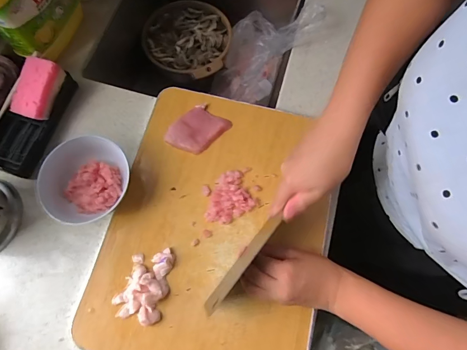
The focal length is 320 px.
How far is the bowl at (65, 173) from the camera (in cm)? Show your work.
Opposite edges: (36, 180), (129, 180)
True size ≈ 13.5 cm
Apparent size = 129 − 36 = 93 px
Distance from the camera = focal length × true size / apparent size = 320 × 13.5 / 93 = 46.5 cm
